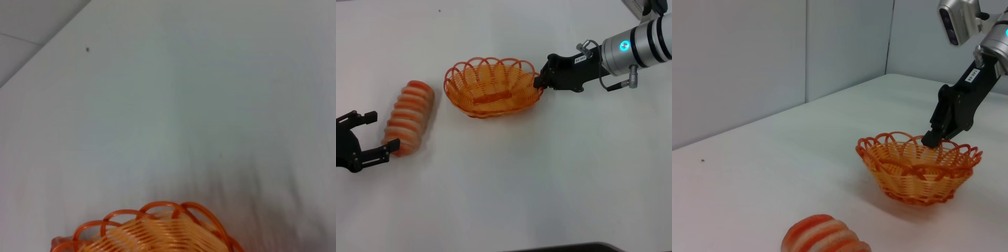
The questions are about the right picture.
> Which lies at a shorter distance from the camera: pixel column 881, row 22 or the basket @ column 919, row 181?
the basket @ column 919, row 181
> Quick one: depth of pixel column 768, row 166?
about 43.1 centimetres
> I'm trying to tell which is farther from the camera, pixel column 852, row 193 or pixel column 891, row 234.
pixel column 852, row 193
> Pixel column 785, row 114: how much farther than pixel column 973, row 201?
about 23.0 centimetres
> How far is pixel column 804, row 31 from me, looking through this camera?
about 62.0 centimetres
